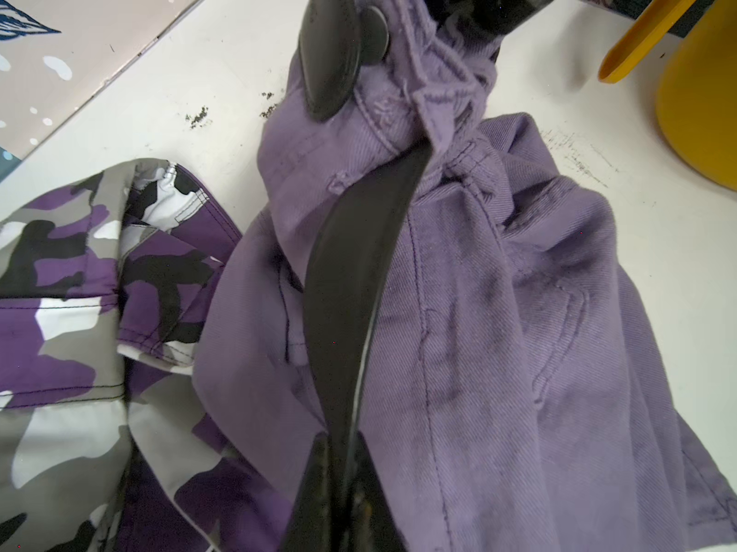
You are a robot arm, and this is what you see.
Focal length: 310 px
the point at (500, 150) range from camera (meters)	0.22
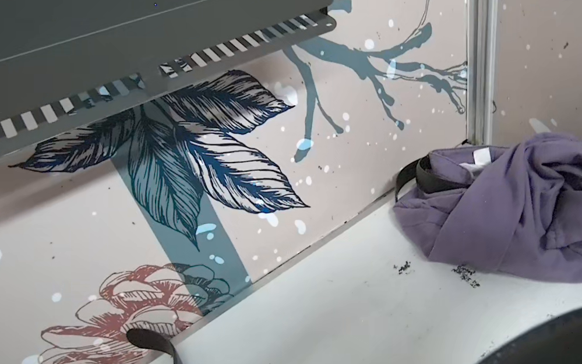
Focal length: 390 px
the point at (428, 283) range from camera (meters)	0.53
